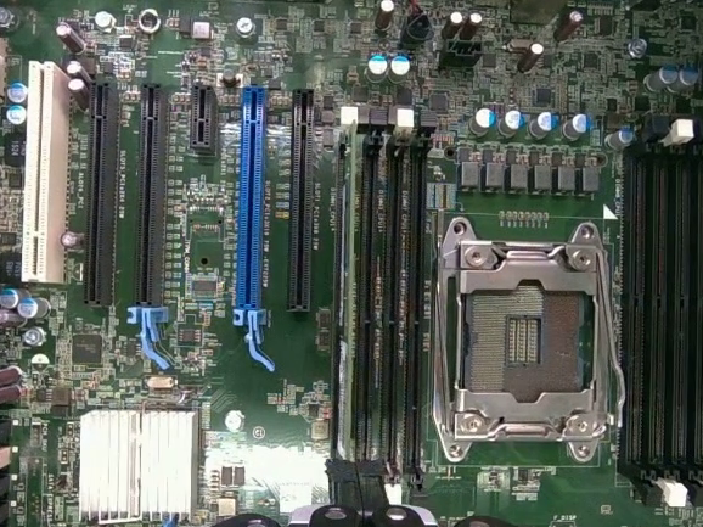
the finned aluminium heatsink at pixel x=136, y=455 width (real) (mm): 46
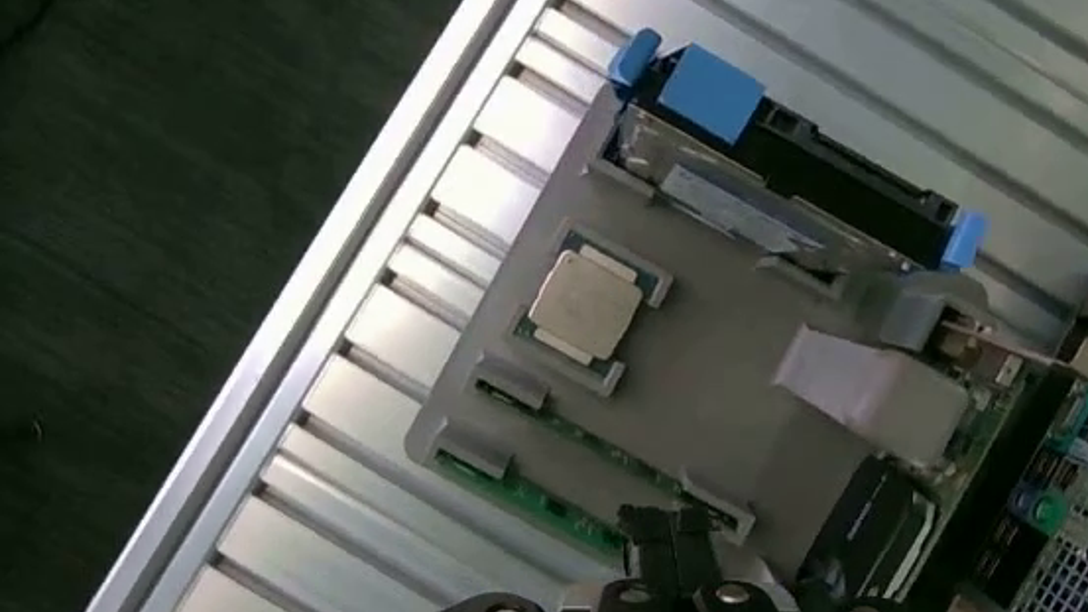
the square silver processor at pixel x=587, y=300 width (real) (mm): 45
